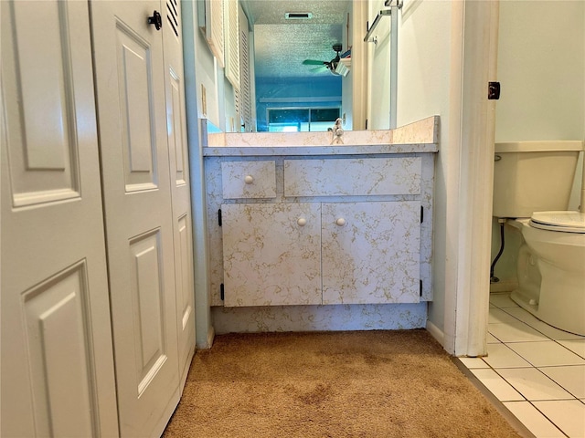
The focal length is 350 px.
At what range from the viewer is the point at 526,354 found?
1382 millimetres

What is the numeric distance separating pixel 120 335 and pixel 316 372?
785 millimetres

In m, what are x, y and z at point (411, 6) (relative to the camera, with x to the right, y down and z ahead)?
(0.57, -1.02, 1.70)

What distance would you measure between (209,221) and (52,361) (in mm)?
1037

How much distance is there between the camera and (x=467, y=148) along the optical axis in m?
1.29

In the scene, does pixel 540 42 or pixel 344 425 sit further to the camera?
pixel 540 42

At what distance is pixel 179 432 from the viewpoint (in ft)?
3.19

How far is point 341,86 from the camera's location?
6.68 ft

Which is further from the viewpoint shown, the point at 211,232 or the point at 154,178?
the point at 211,232

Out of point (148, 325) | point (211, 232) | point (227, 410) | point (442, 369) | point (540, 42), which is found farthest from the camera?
point (540, 42)

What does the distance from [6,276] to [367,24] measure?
2.17m

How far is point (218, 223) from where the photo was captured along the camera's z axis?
1.51 m

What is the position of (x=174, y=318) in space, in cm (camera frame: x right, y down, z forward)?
(-35, 29, 104)

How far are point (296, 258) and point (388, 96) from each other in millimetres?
1106

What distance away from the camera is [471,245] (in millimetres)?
1328

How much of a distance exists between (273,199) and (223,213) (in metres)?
0.22

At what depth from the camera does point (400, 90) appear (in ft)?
6.14

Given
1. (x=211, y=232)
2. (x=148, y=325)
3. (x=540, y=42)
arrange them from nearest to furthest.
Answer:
(x=148, y=325)
(x=211, y=232)
(x=540, y=42)

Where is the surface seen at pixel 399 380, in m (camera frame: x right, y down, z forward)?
(0.37, 0.56, 1.22)

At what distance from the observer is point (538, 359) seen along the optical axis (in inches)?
52.7

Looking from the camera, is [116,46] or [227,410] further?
[227,410]

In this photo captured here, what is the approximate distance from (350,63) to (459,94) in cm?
93

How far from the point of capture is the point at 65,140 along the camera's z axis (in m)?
0.53
